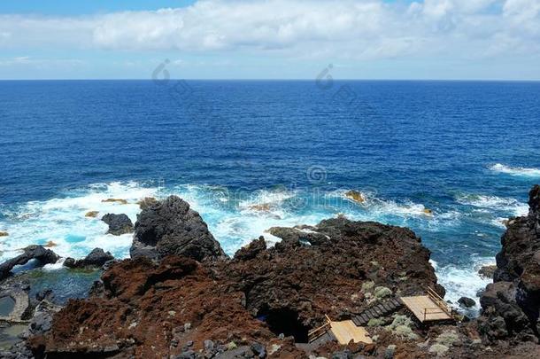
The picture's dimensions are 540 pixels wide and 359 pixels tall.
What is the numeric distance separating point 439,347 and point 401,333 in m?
3.47

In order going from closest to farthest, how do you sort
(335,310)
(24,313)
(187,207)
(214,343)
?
(214,343), (335,310), (24,313), (187,207)

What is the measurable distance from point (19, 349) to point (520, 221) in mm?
44550

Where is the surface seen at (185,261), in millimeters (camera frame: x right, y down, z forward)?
(-7126, 6940, 41125)

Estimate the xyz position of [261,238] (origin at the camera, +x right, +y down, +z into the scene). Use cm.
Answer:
(-83, 584, 4806)

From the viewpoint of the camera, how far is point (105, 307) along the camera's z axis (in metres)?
35.8

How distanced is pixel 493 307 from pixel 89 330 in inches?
1129

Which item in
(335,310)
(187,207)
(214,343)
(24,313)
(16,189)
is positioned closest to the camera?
(214,343)

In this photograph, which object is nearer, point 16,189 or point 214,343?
point 214,343

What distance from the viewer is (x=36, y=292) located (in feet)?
161

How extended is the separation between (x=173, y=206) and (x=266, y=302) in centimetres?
2328

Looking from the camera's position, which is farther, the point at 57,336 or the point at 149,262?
the point at 149,262

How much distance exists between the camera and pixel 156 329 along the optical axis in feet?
111

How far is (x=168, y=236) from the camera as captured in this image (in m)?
54.0

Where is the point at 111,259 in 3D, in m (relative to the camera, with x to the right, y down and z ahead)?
(-17.76, 8.96, 54.84)

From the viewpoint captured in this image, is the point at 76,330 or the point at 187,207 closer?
the point at 76,330

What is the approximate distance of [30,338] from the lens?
35.1 metres

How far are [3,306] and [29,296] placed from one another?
265 cm

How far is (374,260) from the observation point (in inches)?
1791

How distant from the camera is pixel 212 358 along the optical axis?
29.7 meters

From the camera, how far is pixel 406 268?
142 ft

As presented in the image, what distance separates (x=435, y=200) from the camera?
75.4m

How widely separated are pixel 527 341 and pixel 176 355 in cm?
2175
